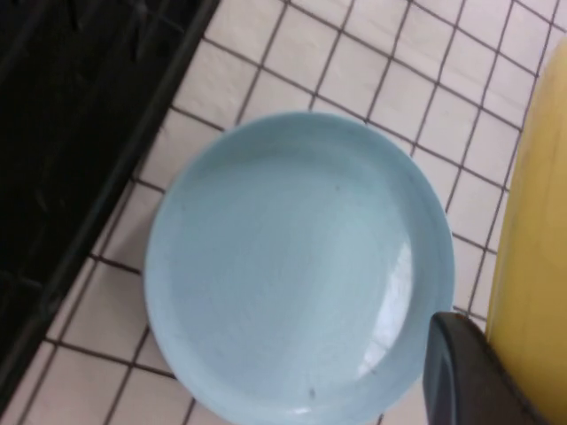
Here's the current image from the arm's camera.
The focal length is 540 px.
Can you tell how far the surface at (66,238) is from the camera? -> Estimated at 27.5 cm.
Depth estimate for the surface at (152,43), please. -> I'd say 30.2 cm.
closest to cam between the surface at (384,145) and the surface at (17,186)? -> The surface at (17,186), I think.
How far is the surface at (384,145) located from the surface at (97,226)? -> Roughly 17.2 cm.
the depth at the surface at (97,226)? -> 28.5 cm.
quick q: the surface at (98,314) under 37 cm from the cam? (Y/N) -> Y
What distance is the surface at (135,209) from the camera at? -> Around 29.8 cm.
